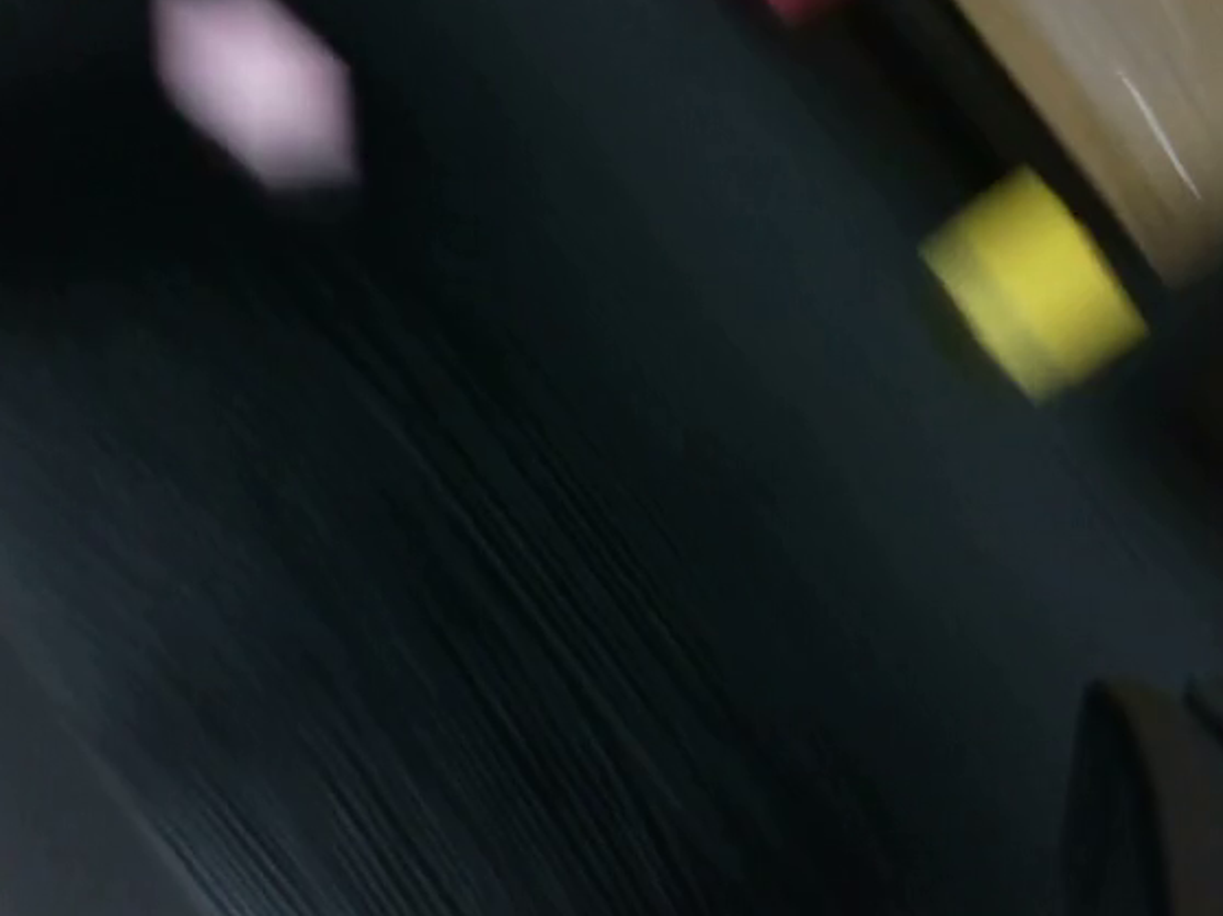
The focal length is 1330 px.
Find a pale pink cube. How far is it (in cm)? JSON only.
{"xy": [246, 73], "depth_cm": 48.2}
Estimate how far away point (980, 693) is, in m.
0.459
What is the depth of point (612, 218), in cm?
48.5
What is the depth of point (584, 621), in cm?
45.2
